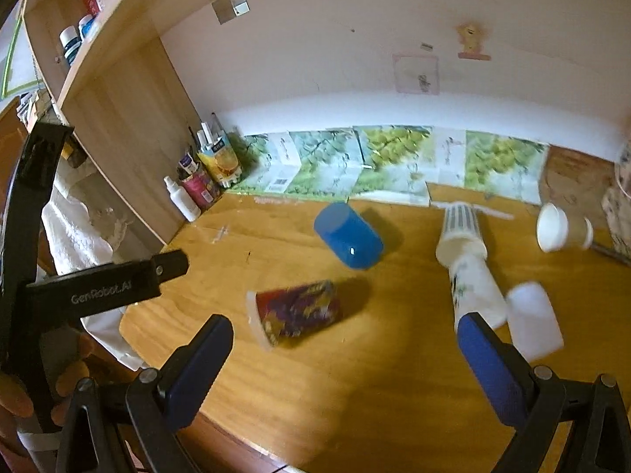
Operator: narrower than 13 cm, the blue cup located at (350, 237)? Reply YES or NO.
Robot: YES
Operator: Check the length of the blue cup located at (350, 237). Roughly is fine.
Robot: about 12 cm
